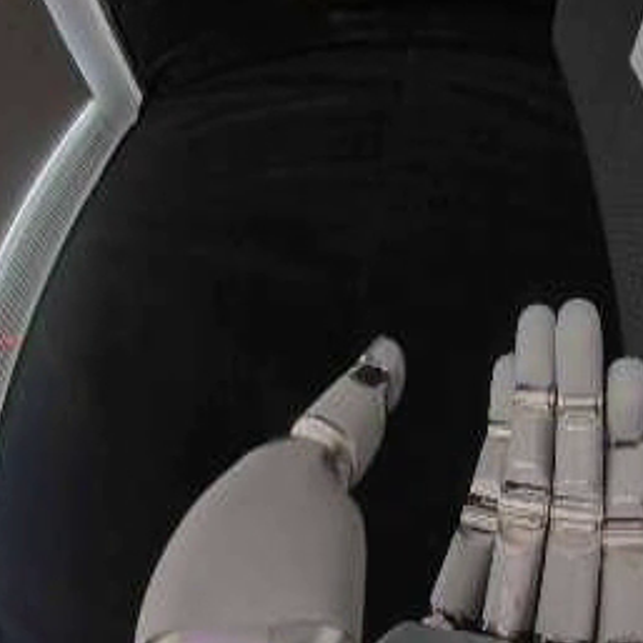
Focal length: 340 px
What distance separates point column 128, row 389 from the camera? Answer: about 87.9 cm
Can you tell how far point column 626, row 271 is from the camera? Answer: about 25.3 cm
Please compute the straight-line distance between point column 128, row 389 and point column 626, row 271. Answer: about 105.3 cm
What's the depth of point column 268, row 218 in this frame? Answer: about 100.9 cm
Does point column 459, row 183 lie beyond 200 cm of the camera? Answer: nope
Seen from the camera, which is farther off, point column 481, row 191 or point column 303, row 76? Answer: point column 303, row 76
